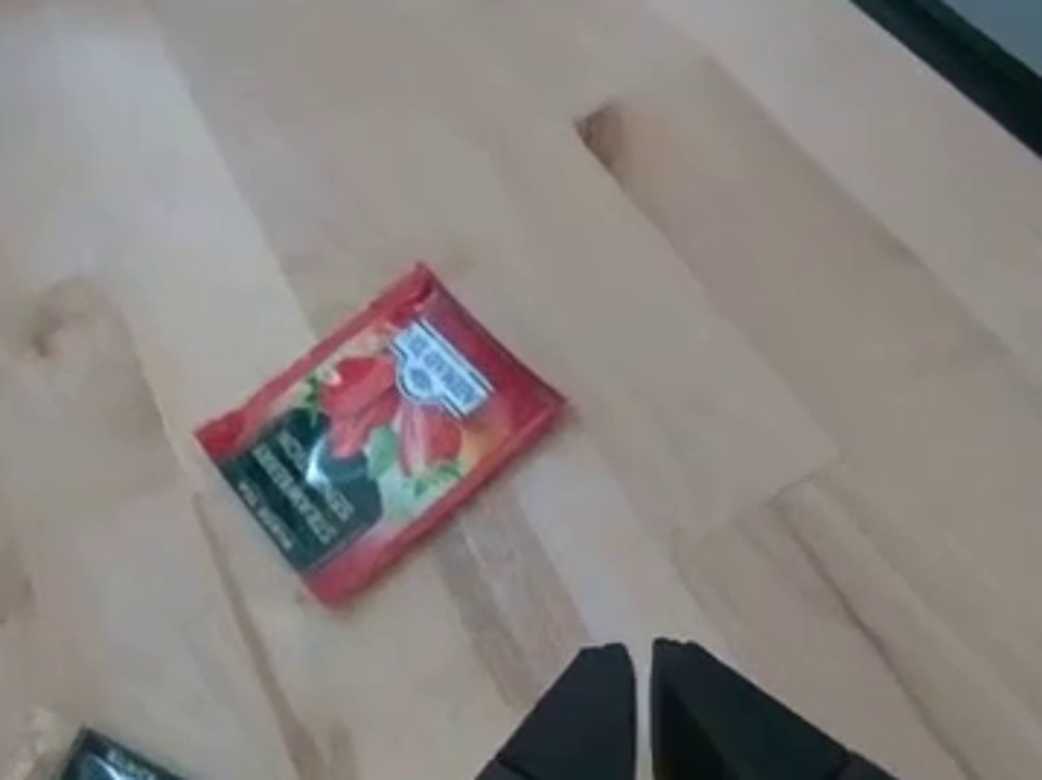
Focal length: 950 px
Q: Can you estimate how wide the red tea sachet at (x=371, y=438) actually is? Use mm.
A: about 74 mm
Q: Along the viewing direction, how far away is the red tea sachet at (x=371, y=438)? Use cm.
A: about 23.4 cm
